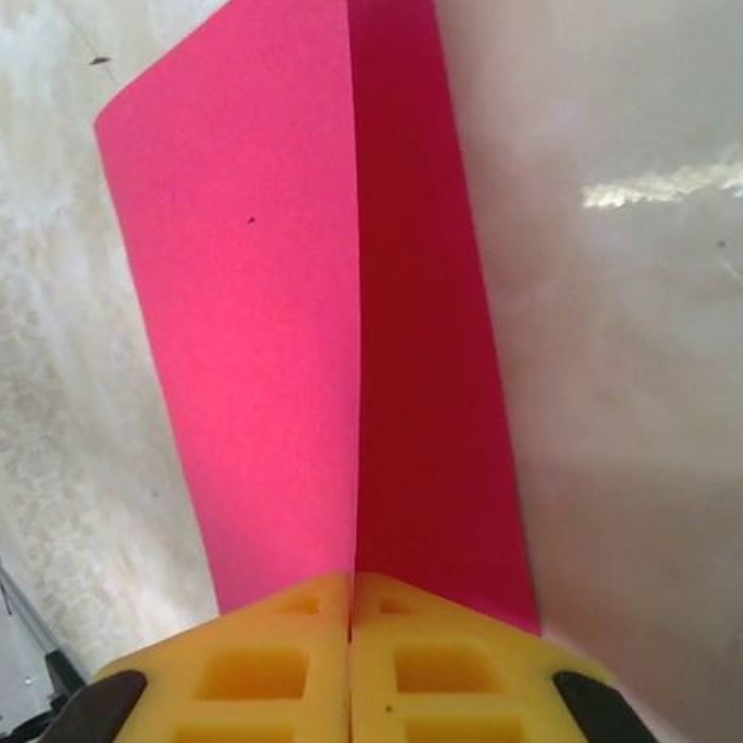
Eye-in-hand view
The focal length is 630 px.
Which way to the paper near (283, 169) from the tool tip, left or right?
I'm going with left.
Going 2 centimetres along the direction the fingers point: short of the paper near (283, 169) still? Write 1 for yes and 0 for no.
1
How much up or down, in end-effector terms, separates the jaws' aim from the paper near (283, 169)? Round it.
6 centimetres up in the wrist view.
